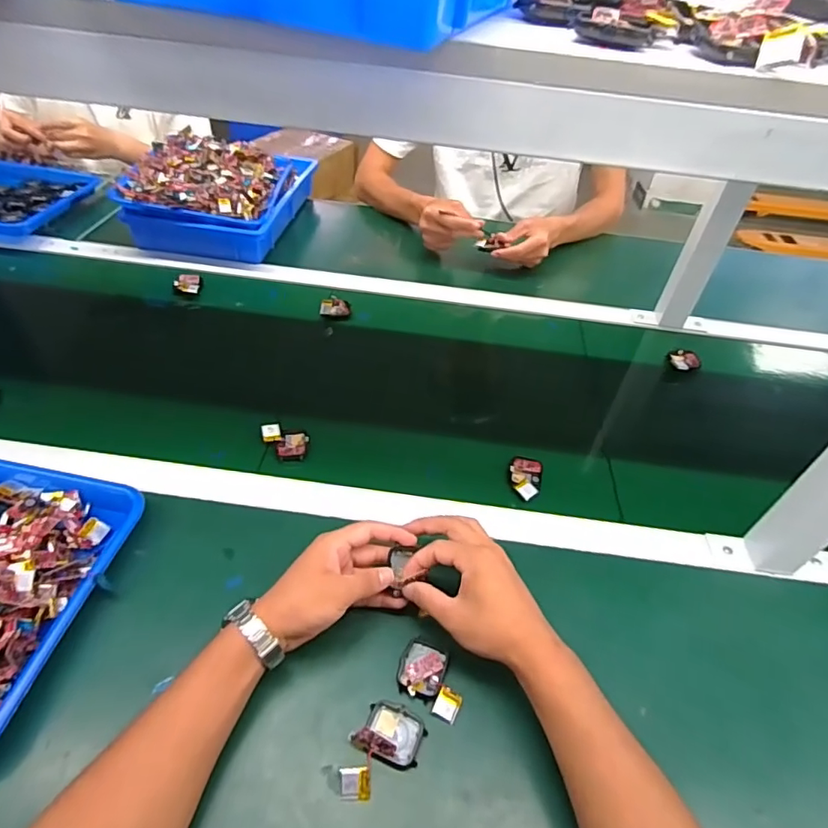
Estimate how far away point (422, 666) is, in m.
0.45
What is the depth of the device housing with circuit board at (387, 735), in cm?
41.5
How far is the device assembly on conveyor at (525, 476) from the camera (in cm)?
60.9
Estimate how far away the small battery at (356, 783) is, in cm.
39.6
